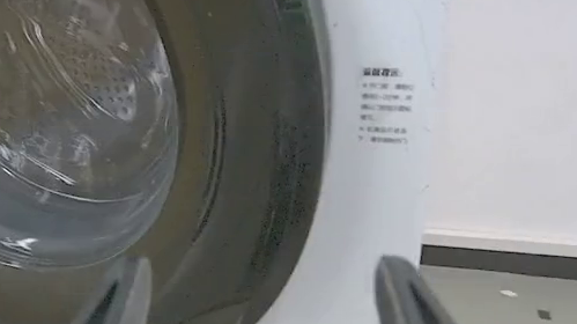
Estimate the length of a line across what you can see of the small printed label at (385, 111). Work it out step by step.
Physical size ≈ 4.6 cm
Opposite edges: (384, 144), (388, 67)
Size in pixels = √((388 - 384)² + (144 - 67)²) = 77 px
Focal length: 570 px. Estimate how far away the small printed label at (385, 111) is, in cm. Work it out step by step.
Distance = focal length × physical size / size in pixels = 570 × 4.6 / 77 = 34.1 cm
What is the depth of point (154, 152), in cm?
43.8
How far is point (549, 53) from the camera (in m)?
0.77
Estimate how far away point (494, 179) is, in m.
0.89
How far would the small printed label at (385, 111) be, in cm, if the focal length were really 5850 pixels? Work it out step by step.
Distance = focal length × physical size / size in pixels = 5850 × 4.6 / 77 = 349.5 cm
